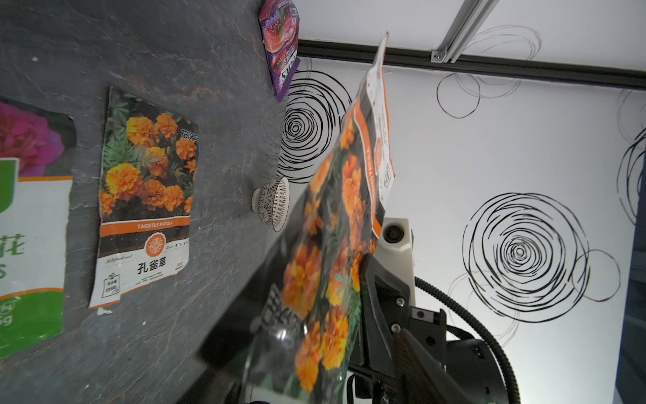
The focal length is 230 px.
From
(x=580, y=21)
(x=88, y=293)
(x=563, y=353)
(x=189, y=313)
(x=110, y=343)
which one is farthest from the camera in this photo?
(x=563, y=353)

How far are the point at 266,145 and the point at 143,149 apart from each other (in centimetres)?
31.2

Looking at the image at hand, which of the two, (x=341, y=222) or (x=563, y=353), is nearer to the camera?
(x=341, y=222)

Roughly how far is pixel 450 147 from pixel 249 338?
0.71 m

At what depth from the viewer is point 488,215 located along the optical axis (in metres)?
0.61

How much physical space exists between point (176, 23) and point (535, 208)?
83.9 centimetres

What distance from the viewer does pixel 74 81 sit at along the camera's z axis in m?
0.16

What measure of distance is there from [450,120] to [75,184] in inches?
29.47

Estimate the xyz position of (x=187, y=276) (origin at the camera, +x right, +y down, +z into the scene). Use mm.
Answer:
(-181, 93, 308)

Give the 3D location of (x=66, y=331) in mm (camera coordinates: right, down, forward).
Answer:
(-196, 91, 173)

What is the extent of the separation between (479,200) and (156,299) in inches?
28.71

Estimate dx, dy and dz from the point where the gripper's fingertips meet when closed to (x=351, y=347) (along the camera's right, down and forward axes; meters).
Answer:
(0.017, 0.028, 0.036)

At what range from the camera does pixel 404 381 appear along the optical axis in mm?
82

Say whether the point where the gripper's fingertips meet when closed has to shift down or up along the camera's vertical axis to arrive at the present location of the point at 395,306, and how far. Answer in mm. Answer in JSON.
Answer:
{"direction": "down", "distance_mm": 27}

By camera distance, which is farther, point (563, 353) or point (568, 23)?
point (563, 353)

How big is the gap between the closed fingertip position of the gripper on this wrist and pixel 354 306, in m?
0.05

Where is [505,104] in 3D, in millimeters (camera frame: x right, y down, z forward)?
(513, -259, 626)

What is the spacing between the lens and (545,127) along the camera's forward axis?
0.62m

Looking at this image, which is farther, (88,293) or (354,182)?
(88,293)

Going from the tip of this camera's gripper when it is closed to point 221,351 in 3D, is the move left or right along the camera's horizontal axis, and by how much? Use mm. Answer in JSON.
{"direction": "left", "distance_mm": 26}

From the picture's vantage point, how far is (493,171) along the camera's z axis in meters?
0.62

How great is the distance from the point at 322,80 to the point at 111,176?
606 millimetres

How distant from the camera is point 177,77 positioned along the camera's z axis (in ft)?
0.80

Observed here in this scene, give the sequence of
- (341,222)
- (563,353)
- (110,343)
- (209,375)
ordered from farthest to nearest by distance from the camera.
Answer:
(563,353), (110,343), (341,222), (209,375)

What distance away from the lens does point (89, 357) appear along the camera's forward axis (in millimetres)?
194

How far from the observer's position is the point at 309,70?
26.60 inches

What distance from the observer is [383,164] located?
0.18m
